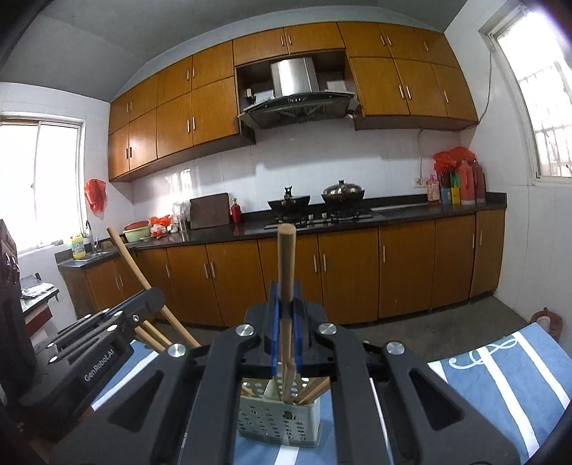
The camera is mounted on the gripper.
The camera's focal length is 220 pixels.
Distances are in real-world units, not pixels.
1. Report the point-to-point distance between the spot at pixel [237, 275] and the spot at pixel [275, 197].
~0.8 m
2. Report the point-to-point distance between the spot at pixel [256, 254] and the spot at pixel [300, 270].
~0.3 m
3. Report the point-to-point distance between the spot at pixel [274, 301] and the spot at pixel [429, 78].
~2.0 m
4. Which is further off, the spot at pixel [256, 254] or the spot at pixel [274, 301]?
the spot at pixel [256, 254]
5. What distance separates the spot at pixel [275, 197] from the camera?
~1.9 m
6. I want to know how far the spot at pixel [237, 275] is from the camera.
~1.4 m
7. please estimate depth for the spot at pixel [376, 78]
~1.2 m
